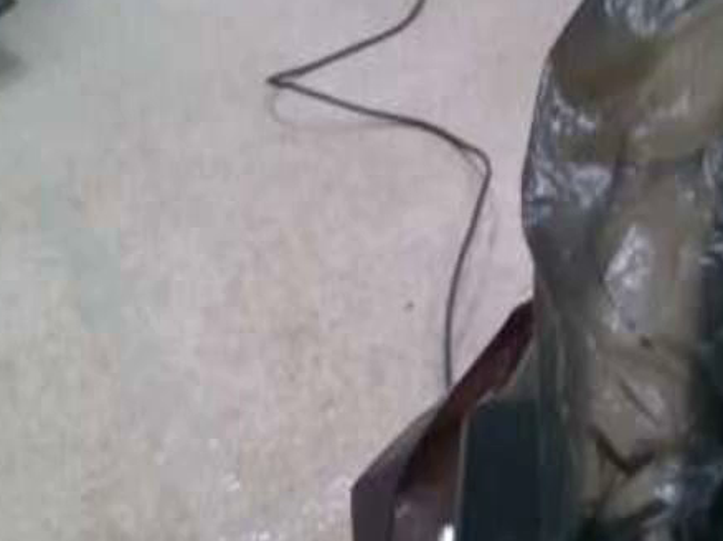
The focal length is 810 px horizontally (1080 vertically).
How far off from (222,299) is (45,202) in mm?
306

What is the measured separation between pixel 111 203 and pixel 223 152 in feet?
0.49

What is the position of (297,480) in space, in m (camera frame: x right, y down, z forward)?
(-0.054, 0.141, 0.738)

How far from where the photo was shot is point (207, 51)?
1.38 metres

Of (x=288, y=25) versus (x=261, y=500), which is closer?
(x=261, y=500)

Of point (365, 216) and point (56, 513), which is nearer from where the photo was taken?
point (56, 513)

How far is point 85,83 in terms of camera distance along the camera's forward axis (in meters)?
1.33

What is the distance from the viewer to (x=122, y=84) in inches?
52.19

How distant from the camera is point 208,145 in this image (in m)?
1.18

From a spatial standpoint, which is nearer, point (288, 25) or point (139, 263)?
point (139, 263)

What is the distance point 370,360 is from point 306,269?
15.1cm

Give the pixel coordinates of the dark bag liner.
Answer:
[713, 248]

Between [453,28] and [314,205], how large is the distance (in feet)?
1.50

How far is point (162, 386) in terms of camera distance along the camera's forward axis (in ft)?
2.77

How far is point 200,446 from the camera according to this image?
783 millimetres

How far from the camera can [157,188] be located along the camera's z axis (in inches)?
43.50

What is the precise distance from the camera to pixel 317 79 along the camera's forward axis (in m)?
1.29

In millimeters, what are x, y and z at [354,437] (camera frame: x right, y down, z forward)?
(-5, 117, 763)
